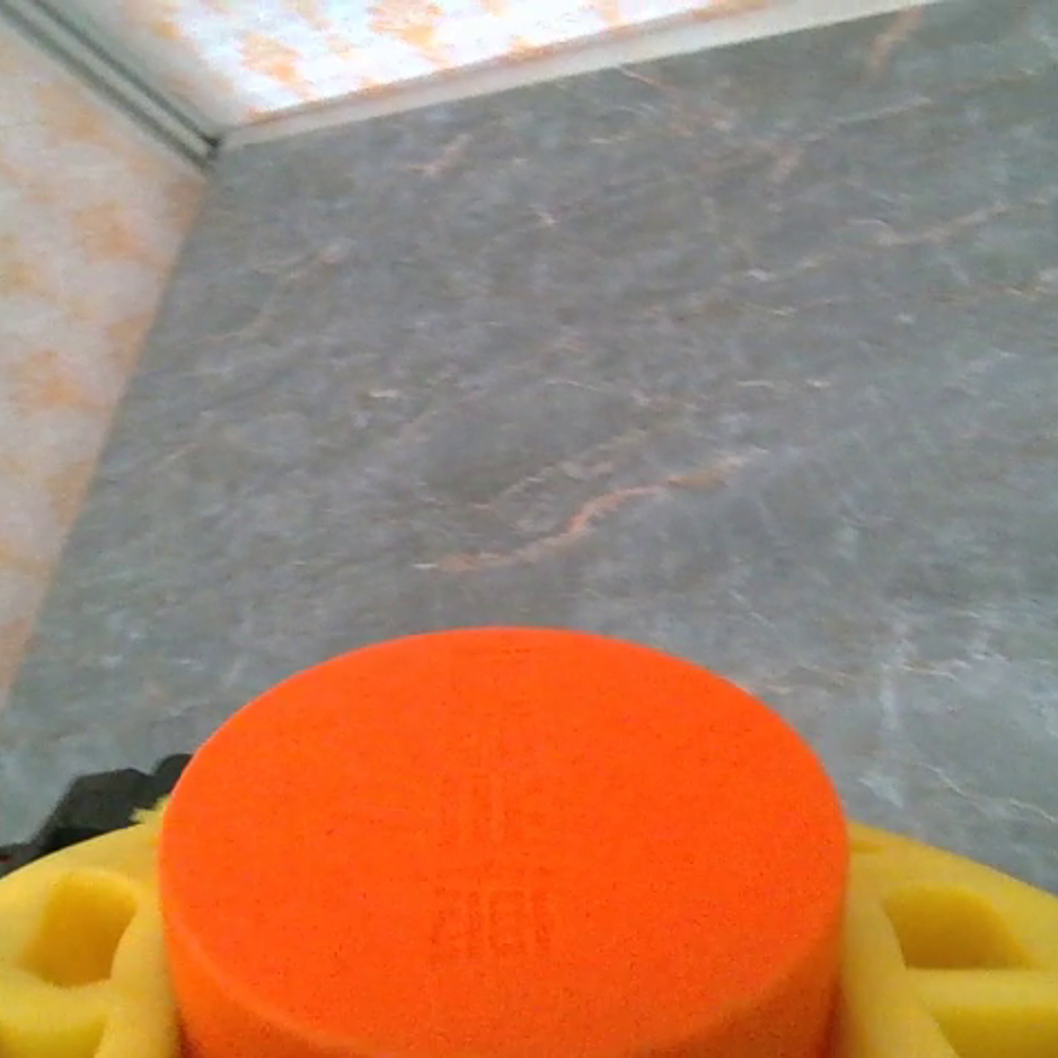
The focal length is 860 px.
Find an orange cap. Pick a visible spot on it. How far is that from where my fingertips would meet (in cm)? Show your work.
Where the fingertips would meet: at (528, 845), depth ≈ 9.3 cm
Orange cap: at (494, 843), depth ≈ 6.3 cm
Ahead = object depth - fingertip depth = 6.3 - 9.3 = -3.0 cm
Right of the fingertips ≈ -0.3 cm
Down from the fingertips ≈ -1.2 cm
Distance = √(ahead² + right² + down²) = √((-3.0)² + (-0.3)² + (-1.2)²) = 3.2 cm
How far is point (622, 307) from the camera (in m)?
0.448
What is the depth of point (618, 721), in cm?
7.6
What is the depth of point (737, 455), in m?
0.387
